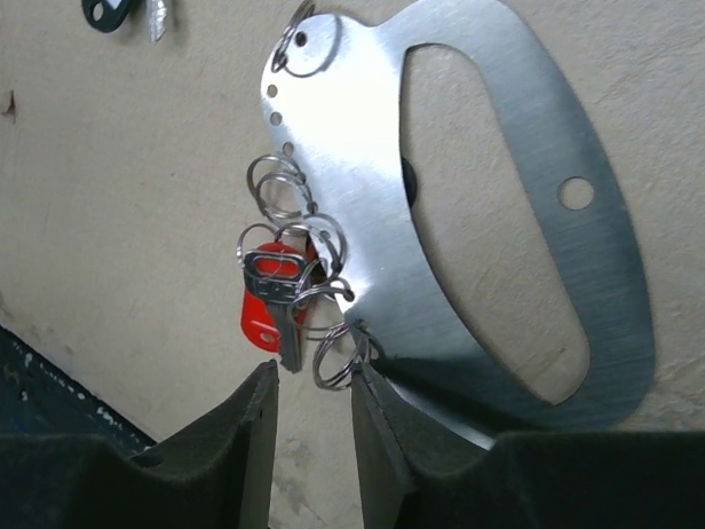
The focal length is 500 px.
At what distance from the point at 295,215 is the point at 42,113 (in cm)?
15.2

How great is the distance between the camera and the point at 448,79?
5.29 inches

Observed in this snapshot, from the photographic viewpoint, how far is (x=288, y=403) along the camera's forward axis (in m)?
0.194

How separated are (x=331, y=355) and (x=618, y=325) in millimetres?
91

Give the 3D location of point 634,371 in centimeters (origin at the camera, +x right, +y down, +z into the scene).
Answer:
(7.2, 2.7, 13.0)

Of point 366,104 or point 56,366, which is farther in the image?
point 56,366

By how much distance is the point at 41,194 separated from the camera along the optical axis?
24.3 cm

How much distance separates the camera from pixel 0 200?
0.266 meters

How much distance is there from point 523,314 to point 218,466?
100mm

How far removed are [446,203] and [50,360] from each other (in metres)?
0.261

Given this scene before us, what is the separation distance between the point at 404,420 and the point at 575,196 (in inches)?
2.85

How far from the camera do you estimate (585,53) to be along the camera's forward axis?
0.119 m

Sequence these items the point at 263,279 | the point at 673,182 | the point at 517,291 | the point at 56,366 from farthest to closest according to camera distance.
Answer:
the point at 56,366 > the point at 263,279 > the point at 517,291 > the point at 673,182

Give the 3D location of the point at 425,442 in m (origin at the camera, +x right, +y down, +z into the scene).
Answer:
(0.012, 0.029, 0.082)

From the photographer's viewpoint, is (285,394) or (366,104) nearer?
(366,104)

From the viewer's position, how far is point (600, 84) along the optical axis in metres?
0.119

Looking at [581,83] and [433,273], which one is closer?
[581,83]

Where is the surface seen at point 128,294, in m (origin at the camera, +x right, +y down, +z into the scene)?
(-0.106, 0.014, 0.228)

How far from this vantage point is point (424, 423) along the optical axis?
0.093m

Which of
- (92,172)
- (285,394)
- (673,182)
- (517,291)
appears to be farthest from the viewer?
(92,172)

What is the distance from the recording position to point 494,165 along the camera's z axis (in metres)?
0.134

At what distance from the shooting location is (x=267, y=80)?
0.514 ft

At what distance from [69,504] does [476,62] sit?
0.425 ft
